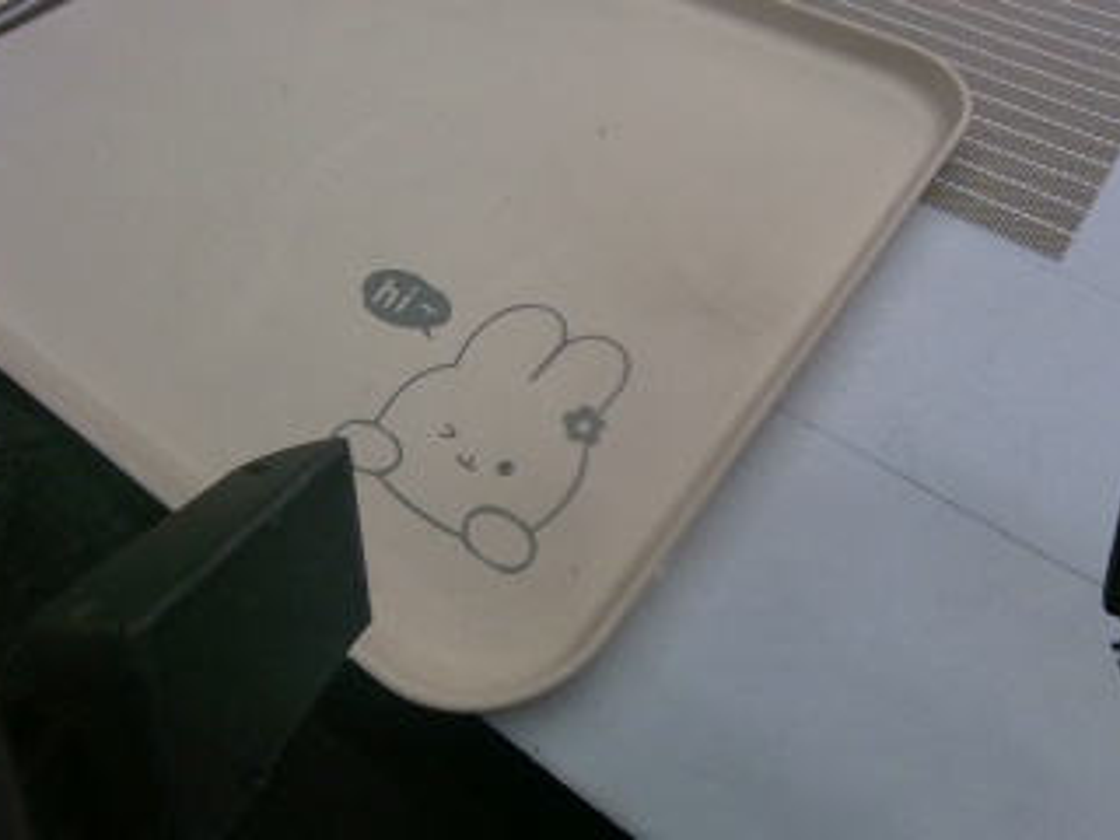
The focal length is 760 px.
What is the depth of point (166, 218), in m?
0.251
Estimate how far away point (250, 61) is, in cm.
29.4
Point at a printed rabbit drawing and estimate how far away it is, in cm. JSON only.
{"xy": [481, 435], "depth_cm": 20.5}
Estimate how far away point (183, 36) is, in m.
0.303
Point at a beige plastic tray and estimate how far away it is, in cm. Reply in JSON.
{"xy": [470, 232], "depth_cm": 24.4}
